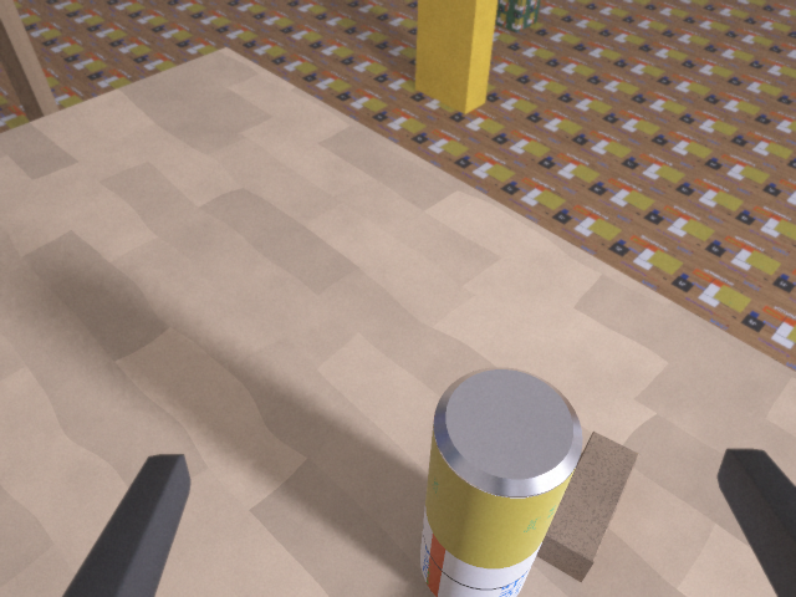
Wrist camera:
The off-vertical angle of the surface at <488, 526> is 0°.
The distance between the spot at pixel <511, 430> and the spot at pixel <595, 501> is 12.4 centimetres.
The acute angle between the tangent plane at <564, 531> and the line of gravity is 90°.
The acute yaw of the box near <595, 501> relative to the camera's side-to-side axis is 57°.
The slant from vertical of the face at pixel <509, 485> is 46°.
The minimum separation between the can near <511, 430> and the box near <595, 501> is 0.6 centimetres.
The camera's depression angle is 47°.
